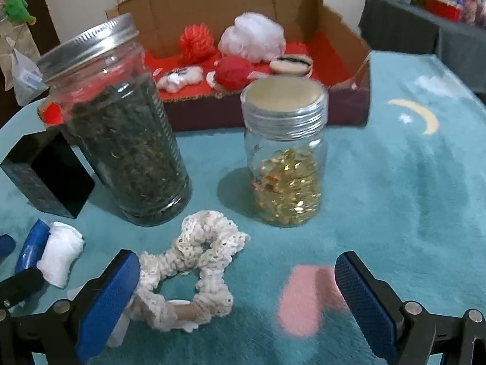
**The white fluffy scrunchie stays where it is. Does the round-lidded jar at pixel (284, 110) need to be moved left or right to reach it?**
left

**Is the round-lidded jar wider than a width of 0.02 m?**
yes

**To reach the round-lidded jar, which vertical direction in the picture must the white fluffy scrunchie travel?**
up

